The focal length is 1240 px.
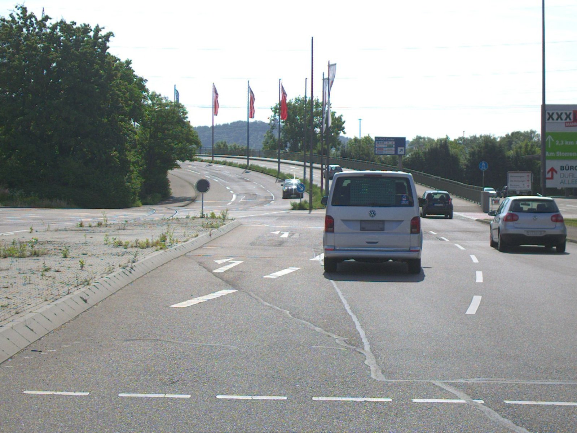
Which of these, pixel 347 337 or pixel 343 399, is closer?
pixel 343 399

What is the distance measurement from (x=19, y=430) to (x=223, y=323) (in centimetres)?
655

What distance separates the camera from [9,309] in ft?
44.2

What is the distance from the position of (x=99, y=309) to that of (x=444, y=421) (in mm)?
7801

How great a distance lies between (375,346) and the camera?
12246 mm

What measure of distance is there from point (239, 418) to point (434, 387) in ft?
6.80

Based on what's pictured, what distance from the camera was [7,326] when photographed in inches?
466

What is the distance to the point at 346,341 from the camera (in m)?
12.6

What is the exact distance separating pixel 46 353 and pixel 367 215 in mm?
11679

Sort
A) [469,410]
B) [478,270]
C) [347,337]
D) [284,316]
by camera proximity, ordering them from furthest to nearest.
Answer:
[478,270] > [284,316] > [347,337] > [469,410]

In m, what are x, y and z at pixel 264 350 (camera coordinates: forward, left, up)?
(11.74, 0.23, -1.27)

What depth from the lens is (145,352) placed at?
11487mm

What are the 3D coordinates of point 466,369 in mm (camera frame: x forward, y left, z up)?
(10782, -1548, -1318)

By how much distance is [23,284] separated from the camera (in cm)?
1672

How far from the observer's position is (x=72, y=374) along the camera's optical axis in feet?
32.8

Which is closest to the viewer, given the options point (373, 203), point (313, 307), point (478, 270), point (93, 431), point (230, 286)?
point (93, 431)

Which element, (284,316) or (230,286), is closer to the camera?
(284,316)

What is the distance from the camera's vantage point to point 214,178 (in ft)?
184

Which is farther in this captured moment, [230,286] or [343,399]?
[230,286]

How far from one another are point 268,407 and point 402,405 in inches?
37.7

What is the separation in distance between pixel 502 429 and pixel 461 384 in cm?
189

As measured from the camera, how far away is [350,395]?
928cm

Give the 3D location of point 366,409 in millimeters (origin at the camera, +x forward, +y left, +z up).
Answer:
(8637, -541, -1339)
